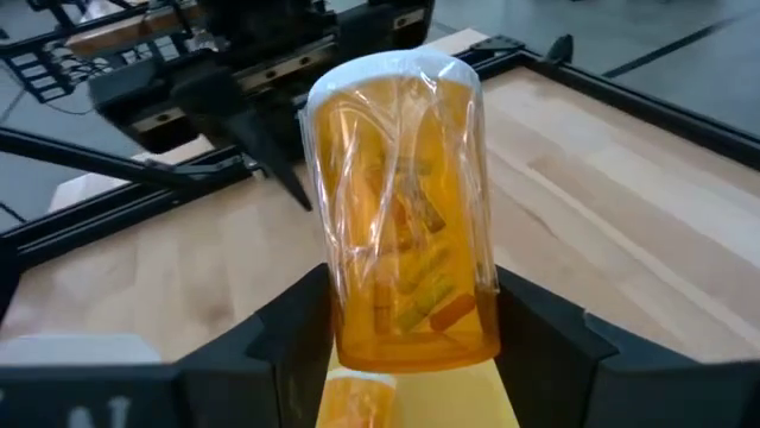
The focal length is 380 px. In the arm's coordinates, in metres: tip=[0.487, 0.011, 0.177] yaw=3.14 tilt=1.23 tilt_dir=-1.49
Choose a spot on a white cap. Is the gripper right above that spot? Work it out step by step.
White cap: pixel (386, 68)
Going straight down, the gripper lands at: (416, 278)
Error right in the image ≈ 0.004 m
Error up in the image ≈ 0.019 m
Image right, in the arm's axes = (cos(yaw), sin(yaw)) = (cos(3.14), sin(3.14)) = (-1.000, 0.002)
Image up, in the arm's axes = (-sin(yaw), cos(yaw)) = (-0.002, -1.000)
Move = error right × image right + error up × image up = 0.004 × (-1.000, 0.002) + 0.019 × (-0.002, -1.000) = (-0.004, -0.019) m
Target = tip + move = (0.487, 0.011) + (-0.004, -0.019) = (0.483, -0.008) m
Distance to move = √((-0.004)² + (-0.019)²) = 0.019 m
Lined up (within 0.02 m)? 0.019 < 0.02, so yes
